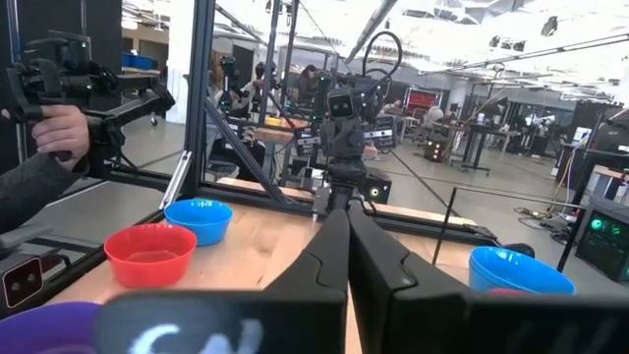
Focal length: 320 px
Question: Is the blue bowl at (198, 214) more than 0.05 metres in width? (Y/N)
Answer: Y

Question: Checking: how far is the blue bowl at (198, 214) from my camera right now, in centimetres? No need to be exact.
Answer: approximately 61 centimetres

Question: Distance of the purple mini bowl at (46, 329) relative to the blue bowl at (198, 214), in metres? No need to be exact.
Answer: approximately 0.32 metres

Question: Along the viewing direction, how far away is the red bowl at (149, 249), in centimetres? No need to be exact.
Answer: approximately 49 centimetres

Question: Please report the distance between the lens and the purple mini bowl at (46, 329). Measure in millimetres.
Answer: approximately 302 millimetres

